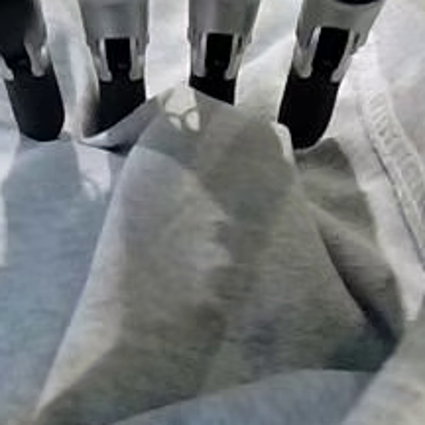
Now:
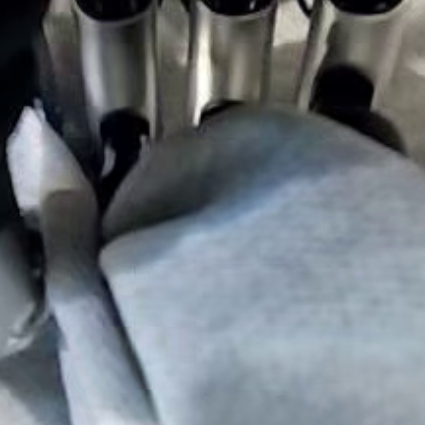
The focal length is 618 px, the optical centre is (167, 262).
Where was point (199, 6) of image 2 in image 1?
on the gripper
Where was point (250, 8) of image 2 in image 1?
on the gripper
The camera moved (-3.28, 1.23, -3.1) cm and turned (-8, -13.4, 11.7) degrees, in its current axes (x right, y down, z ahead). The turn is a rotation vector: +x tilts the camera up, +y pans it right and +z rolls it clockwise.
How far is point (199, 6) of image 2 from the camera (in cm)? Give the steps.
In image 1: it moves with the camera, so can't triangulate
Depth ≈ 10.9 cm
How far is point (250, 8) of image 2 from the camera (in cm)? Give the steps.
In image 1: it moves with the camera, so can't triangulate
Depth ≈ 10.5 cm
